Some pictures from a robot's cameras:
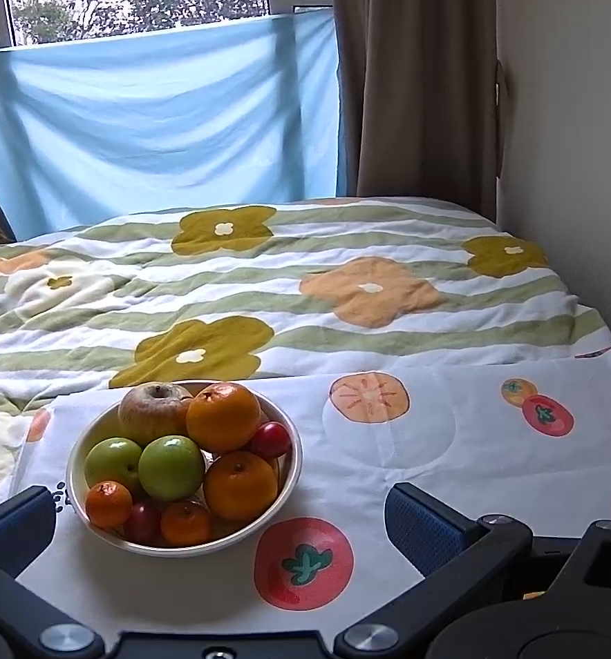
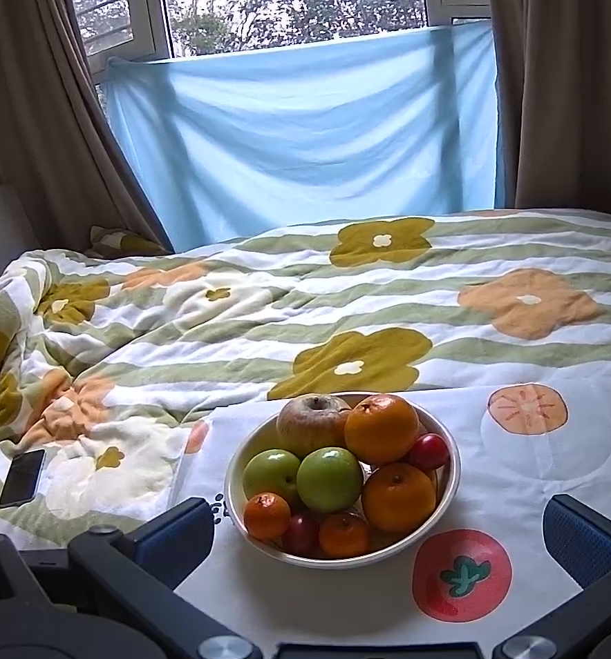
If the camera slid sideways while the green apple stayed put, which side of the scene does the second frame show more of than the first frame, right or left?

left

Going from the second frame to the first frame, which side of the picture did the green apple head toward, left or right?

left

